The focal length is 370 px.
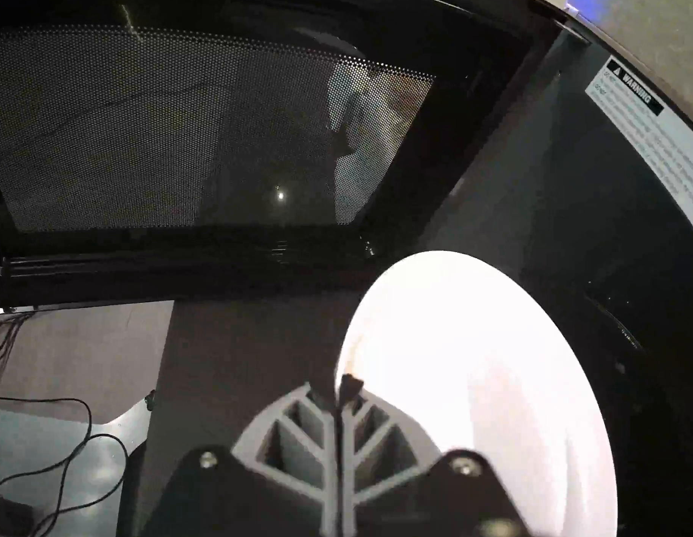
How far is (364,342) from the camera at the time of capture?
0.17m

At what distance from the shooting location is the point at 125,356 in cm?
105.0

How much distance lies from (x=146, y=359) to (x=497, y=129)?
1.14 m

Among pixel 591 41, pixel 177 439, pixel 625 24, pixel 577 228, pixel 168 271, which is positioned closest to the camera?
pixel 591 41

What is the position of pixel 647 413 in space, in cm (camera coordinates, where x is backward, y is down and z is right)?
(-37.2, 16.5, 35.1)

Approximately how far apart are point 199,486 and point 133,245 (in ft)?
0.86

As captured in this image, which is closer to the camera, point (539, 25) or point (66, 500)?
point (539, 25)

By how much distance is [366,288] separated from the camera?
1.355ft

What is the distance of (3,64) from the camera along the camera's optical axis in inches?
5.57

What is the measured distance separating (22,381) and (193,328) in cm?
101.5

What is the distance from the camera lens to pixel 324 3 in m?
0.18

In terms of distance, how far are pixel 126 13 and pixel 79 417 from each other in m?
1.12

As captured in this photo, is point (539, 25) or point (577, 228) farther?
point (577, 228)

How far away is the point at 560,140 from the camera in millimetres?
285

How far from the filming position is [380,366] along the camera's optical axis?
175 mm

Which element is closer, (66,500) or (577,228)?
(577,228)

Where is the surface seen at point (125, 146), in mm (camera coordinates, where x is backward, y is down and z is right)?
(-212, -76, -135)

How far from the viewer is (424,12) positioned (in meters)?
0.19

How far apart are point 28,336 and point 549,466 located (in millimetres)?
1355

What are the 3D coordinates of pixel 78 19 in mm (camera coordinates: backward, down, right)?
(-143, -118, -123)

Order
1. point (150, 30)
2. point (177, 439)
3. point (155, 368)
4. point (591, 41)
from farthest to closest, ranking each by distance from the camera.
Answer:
point (155, 368) > point (177, 439) > point (591, 41) > point (150, 30)

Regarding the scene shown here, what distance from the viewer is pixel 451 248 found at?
1.270 ft

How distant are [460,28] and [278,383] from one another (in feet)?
0.97
